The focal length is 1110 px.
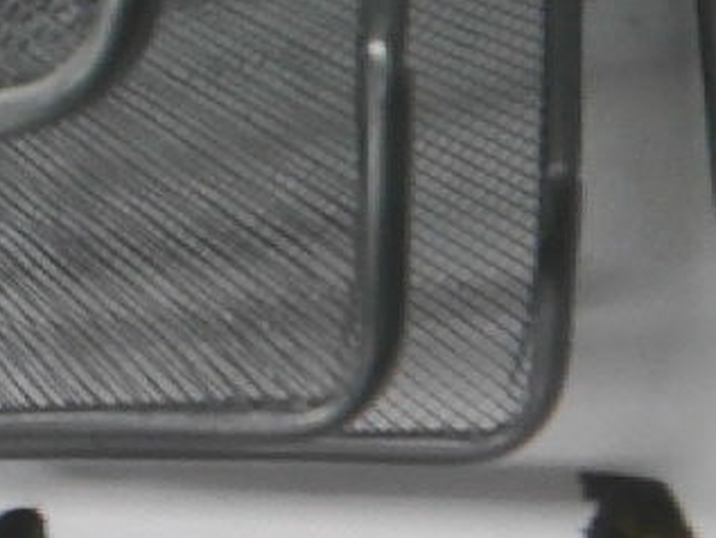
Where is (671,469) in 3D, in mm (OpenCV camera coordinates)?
(67, 43, 241)

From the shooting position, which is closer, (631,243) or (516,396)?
(516,396)

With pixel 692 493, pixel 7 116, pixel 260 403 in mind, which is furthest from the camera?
pixel 692 493

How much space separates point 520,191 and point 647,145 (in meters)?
0.03

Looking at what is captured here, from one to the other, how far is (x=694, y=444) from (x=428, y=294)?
0.07 metres

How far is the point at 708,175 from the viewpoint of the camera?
25.4cm

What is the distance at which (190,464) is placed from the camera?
30.8cm

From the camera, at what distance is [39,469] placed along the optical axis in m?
0.34

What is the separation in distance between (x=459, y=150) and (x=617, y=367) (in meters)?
0.07

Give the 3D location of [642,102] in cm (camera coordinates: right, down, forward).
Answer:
(6.7, -3.9, 26.7)

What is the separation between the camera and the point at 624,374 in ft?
0.83

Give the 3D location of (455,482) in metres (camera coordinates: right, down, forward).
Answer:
(0.023, 0.051, 0.266)

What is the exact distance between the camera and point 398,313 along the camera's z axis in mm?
155

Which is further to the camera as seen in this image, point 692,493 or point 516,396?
point 692,493

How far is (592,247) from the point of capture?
26.4 cm

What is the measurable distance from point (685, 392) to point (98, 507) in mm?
172

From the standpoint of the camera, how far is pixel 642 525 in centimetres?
10.3

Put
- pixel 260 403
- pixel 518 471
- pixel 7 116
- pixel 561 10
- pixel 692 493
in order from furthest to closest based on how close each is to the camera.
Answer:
pixel 518 471, pixel 692 493, pixel 561 10, pixel 260 403, pixel 7 116

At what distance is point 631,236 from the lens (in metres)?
0.26

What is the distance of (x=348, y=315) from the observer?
0.16 meters

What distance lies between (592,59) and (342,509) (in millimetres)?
127

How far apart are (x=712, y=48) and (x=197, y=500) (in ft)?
0.57

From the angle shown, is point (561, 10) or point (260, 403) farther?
point (561, 10)
